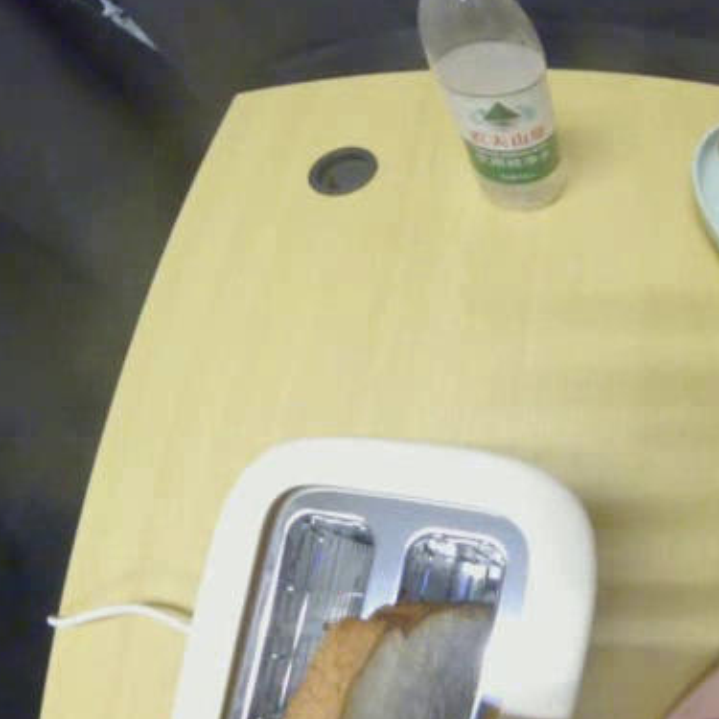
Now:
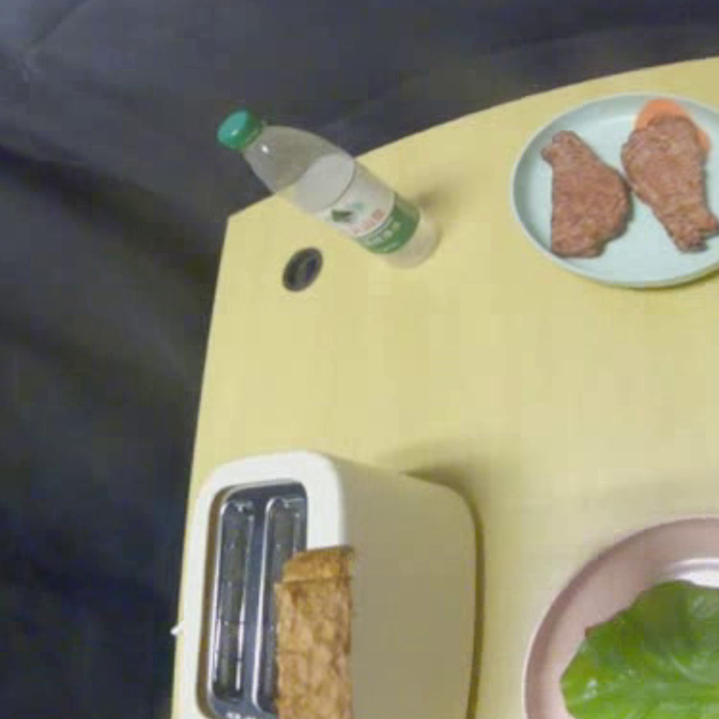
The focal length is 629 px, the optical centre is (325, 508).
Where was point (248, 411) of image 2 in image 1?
[223, 330]
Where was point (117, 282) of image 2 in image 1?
[69, 132]
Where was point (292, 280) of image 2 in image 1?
[323, 181]
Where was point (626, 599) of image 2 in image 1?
out of view
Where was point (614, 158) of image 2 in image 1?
out of view
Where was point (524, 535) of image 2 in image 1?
[634, 597]
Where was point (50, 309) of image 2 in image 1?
out of view
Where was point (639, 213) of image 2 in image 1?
out of view
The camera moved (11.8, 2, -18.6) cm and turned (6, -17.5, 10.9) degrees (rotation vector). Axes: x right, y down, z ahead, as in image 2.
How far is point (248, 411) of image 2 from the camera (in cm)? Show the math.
Match in image 1: (223, 330)
Lens distortion: too large to triangulate
Depth: about 63.2 cm
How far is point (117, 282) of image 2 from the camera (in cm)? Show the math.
Match in image 1: (69, 132)
Lens distortion: too large to triangulate
Depth: about 76.7 cm
